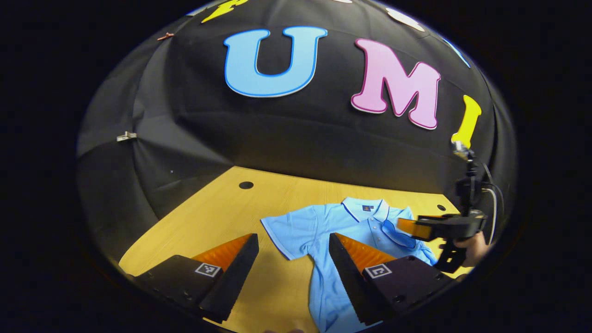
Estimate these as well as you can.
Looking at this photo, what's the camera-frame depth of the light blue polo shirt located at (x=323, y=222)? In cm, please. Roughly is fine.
It's roughly 37 centimetres from the lens.

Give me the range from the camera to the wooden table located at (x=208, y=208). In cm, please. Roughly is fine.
Around 37 centimetres.

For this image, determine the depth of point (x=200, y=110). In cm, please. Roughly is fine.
The depth is 42 centimetres.

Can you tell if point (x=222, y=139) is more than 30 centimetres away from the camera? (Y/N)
Y

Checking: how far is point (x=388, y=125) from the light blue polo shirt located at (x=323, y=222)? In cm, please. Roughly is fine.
It comes to 38 centimetres.

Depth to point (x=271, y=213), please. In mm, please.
Around 384 millimetres.

